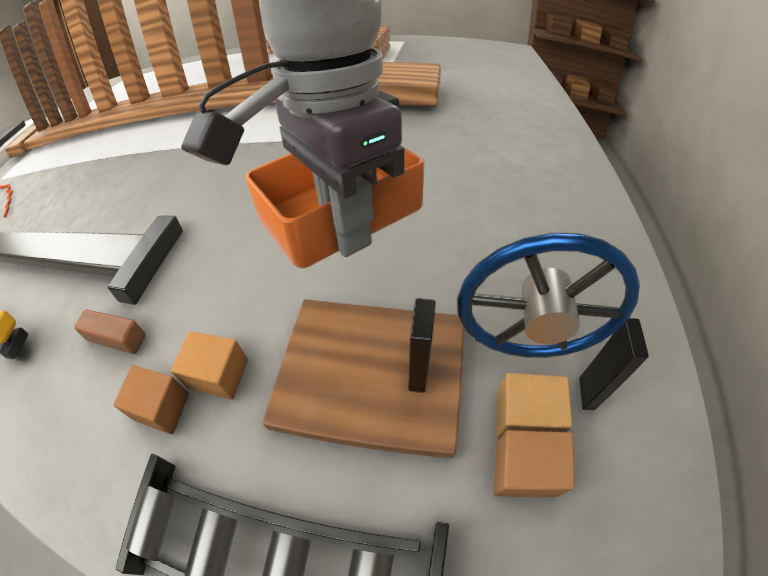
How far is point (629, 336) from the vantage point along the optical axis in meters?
0.376

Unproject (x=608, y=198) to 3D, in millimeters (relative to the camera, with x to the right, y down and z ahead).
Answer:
(557, -222, 803)

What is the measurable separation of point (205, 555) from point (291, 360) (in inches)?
11.76

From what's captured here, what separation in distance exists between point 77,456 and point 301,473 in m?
0.405

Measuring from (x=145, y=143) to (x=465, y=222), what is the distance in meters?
1.195

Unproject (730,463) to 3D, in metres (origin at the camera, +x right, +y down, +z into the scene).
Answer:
(1.450, 0.734, 0.974)

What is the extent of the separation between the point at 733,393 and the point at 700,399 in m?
1.201

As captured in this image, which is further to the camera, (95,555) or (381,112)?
(95,555)

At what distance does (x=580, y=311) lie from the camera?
351mm

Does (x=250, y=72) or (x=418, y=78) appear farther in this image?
(x=418, y=78)

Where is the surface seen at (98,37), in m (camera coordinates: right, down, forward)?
(-2.754, -2.417, 2.312)

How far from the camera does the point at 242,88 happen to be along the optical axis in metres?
1.180

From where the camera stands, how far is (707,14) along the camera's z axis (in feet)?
3.495

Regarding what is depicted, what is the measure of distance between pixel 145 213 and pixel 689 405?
4.130 ft

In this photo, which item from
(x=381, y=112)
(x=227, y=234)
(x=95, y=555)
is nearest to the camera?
(x=381, y=112)

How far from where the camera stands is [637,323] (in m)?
0.385

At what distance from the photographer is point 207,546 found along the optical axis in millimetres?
309

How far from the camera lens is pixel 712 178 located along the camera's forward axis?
132.6 centimetres

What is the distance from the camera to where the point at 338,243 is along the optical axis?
1.020 ft

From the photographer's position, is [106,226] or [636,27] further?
[636,27]

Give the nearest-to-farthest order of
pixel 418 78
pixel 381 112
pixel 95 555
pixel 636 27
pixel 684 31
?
pixel 381 112 < pixel 95 555 < pixel 418 78 < pixel 684 31 < pixel 636 27

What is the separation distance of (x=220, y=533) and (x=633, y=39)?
334.2 cm

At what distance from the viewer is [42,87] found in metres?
1.198
